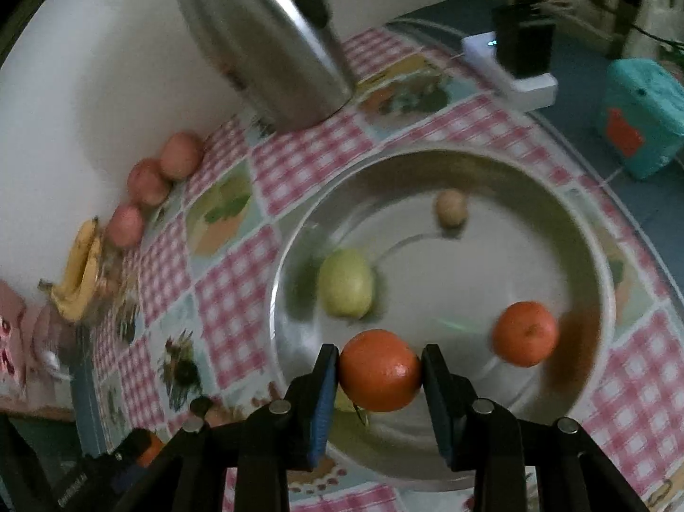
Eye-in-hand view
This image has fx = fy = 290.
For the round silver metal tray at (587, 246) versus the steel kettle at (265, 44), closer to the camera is the round silver metal tray.
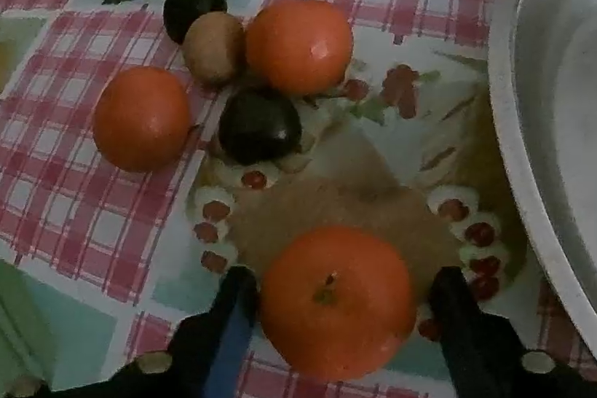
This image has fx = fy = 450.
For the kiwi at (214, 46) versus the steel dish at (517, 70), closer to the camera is the steel dish.
